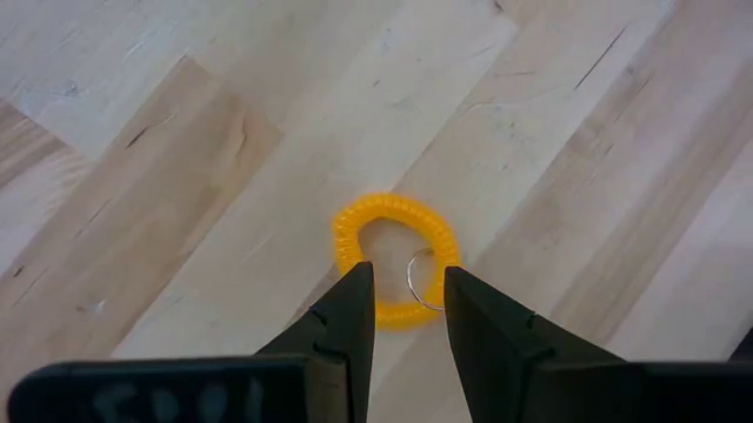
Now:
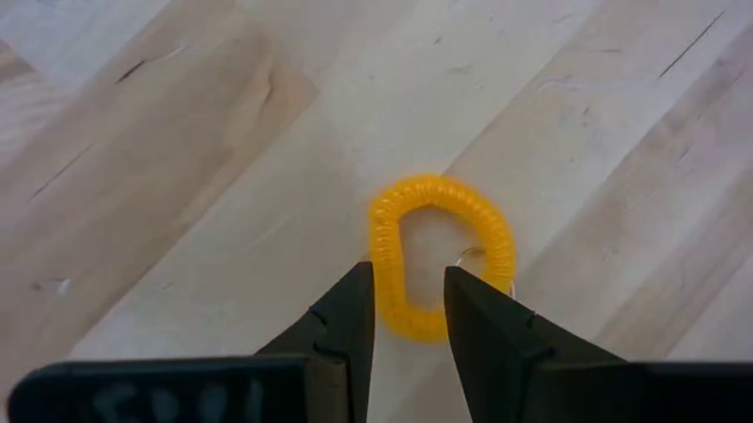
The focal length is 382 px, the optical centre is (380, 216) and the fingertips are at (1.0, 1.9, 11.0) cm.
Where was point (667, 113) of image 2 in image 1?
[587, 117]
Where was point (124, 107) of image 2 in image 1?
[134, 165]
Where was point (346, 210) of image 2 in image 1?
[313, 228]
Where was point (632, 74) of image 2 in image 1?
[549, 89]
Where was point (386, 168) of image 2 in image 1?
[343, 191]
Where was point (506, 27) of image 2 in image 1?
[433, 65]
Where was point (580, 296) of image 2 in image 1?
[529, 283]
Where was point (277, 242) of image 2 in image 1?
[261, 258]
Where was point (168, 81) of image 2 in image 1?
[166, 141]
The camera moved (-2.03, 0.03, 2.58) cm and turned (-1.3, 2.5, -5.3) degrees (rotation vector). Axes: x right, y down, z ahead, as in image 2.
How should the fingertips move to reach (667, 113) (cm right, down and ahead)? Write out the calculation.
Match in image 1: (587, 117)
Lens distortion: small
Corrected for the turn = (587, 117) rotated by (1.3, -2.5, 5.3) degrees = (575, 129)
Shift in x = 575 - 667 = -92 px
Pixels from centre = 575 - 380 = 195 px
Depth = (focal length * move right - pixels from centre * move ahead) / shift = (382 * (-2.03) - 195 * 2.58) / (-92) = (-775.46 - 503.1) / (-92) = -1278.56 / (-92) = 13.9 cm
Right of the camera: about 10.6 cm
Down from the camera: about -3.8 cm
From the fingertips = (right, down, depth) - fingertips = (10.6, -3.8, 13.9) - (1.0, 1.9, 11.0) = (9.6, -5.7, 2.9) cm
Would closing now pinch that exact spot? no
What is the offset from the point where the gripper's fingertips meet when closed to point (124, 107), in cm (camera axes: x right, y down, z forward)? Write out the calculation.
Match in image 1: (134, 165)
Lens distortion: small
Corrected for the turn = (134, 165) rotated by (1.3, -2.5, 5.3) degrees = (115, 130)
Shift in y = 130 - 107 = 23 px
Pixels from centre = 130 - 216 = -86 px
Depth = (focal length * move down - pixels from centre * move ahead) / shift = (382 * 0.03 - (-86) * 2.58) / 23 = (11.46 - (-221.88)) / 23 = 233.34 / 23 = 10.1 cm
Right of the camera = (x - centre x) * depth / focal length = (124 - 380) * 10.1 / 382 = -6.8 cm
Down from the camera = (y - centre y) * depth / focal length = (107 - 216) * 10.1 / 382 = -2.9 cm
From the fingertips = (right, down, depth) - fingertips = (-6.8, -2.9, 10.1) - (1.0, 1.9, 11.0) = (-7.8, -4.8, -0.9) cm
Would closing now pinch that exact spot? no
